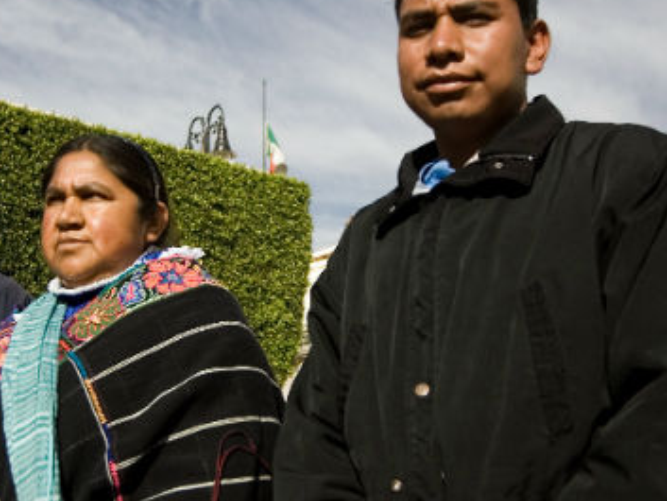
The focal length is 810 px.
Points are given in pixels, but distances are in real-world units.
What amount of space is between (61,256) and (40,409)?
0.48 metres

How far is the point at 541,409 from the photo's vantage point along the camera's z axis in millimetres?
1285

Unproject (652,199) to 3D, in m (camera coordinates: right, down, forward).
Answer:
(0.50, -0.08, 1.37)

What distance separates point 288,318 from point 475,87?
12202mm

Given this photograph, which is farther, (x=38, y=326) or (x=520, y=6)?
(x=38, y=326)

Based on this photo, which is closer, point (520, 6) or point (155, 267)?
point (520, 6)

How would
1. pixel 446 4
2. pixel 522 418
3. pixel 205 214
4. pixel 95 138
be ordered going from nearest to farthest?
pixel 522 418 < pixel 446 4 < pixel 95 138 < pixel 205 214

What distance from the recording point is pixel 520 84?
1.62 metres

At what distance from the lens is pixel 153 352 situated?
2001mm

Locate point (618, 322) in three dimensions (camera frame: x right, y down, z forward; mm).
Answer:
(433, 113, 1311)

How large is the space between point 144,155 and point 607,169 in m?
1.41

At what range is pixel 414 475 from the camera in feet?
4.49

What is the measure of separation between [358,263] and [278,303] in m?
11.9

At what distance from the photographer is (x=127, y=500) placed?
1.86m

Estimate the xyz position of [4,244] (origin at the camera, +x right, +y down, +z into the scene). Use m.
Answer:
(-4.52, -0.10, 10.76)

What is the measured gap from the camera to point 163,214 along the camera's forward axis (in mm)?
2427

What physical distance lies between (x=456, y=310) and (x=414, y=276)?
0.43 feet

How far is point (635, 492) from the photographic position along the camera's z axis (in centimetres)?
117

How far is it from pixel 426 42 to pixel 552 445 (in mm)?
776

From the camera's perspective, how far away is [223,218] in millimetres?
13320

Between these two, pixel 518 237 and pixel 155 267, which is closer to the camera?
pixel 518 237

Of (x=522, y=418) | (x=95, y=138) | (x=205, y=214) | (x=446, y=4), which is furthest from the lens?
(x=205, y=214)

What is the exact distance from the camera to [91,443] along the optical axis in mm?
1874
